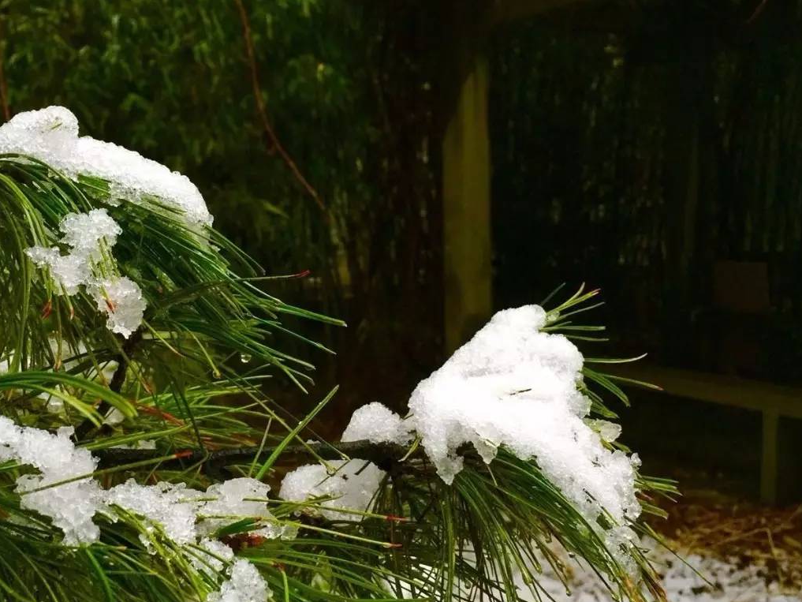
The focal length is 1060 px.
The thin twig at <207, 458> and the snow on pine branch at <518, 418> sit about 5.8 inches from each other.
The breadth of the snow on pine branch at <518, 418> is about 3.4 inches.
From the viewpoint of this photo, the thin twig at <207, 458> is 19.9 inches away.
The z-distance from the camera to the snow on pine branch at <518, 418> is 19.2 inches.
